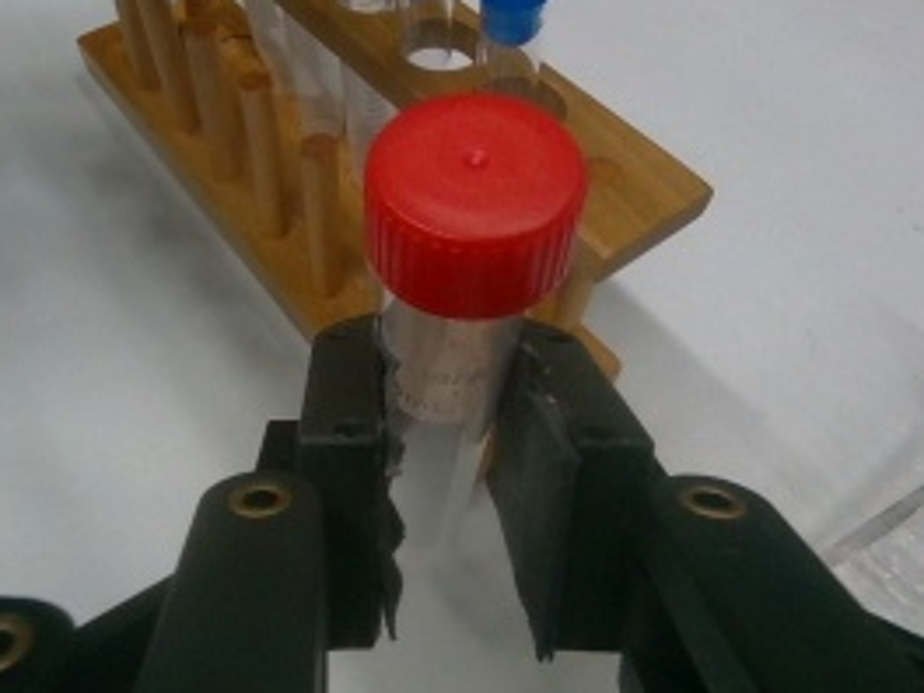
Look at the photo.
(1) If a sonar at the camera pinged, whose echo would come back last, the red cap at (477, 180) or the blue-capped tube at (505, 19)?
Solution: the blue-capped tube
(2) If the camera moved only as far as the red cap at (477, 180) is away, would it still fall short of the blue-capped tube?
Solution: yes
